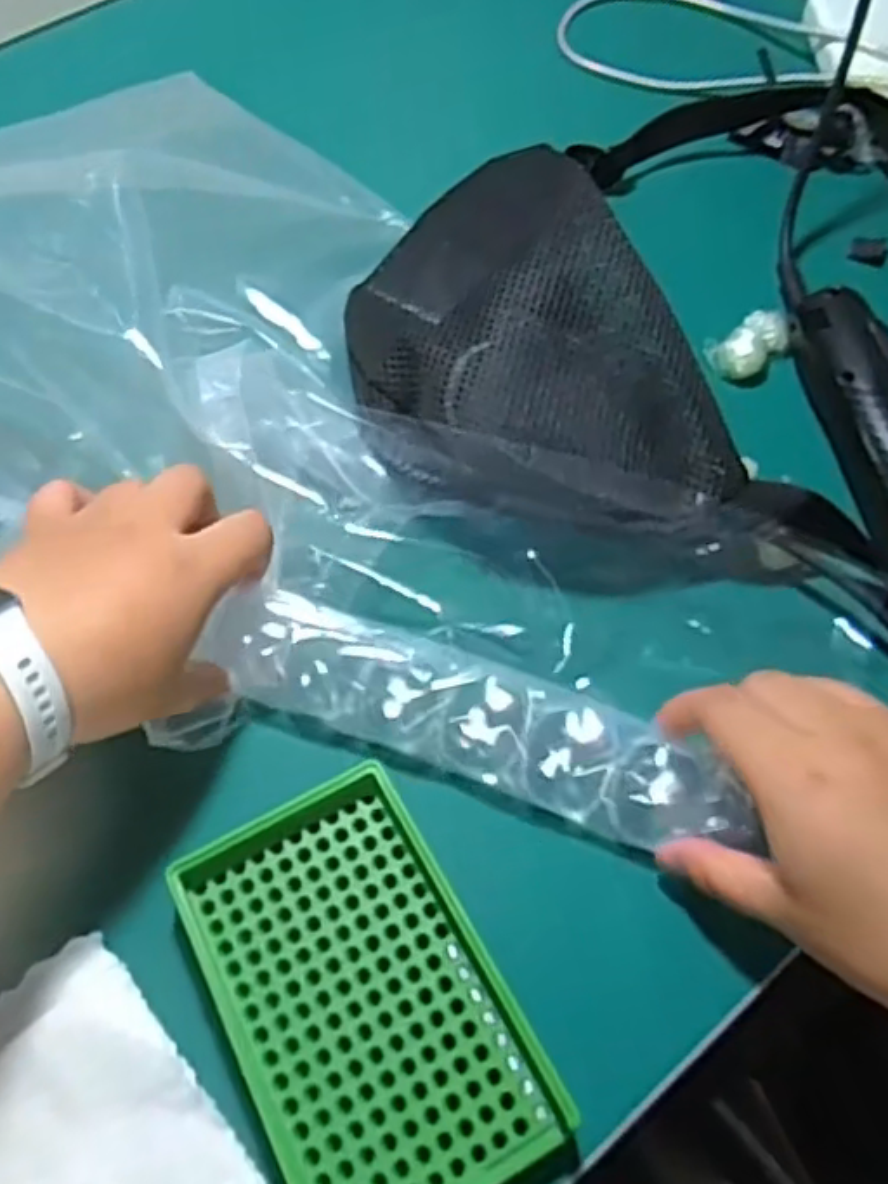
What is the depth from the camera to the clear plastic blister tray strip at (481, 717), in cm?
38.6
